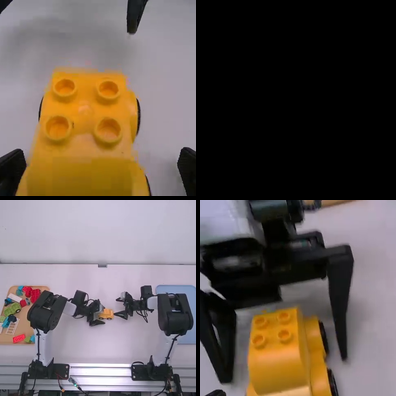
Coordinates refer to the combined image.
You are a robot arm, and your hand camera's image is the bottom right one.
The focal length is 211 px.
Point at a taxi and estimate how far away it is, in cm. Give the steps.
Position in the image: (284, 359)
Edge pixels: (248, 379), (326, 363)
Span in pixels = sqrt((326 - 248)^2 + (379 - 363)^2) = 80 px
Actual span: about 5.1 cm
Depth = focal length * actual span / span in pixels = 211 * 5.1 / 80 = 13.5 cm
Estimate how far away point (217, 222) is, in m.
0.11
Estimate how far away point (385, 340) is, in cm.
18.4
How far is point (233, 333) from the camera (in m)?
0.20
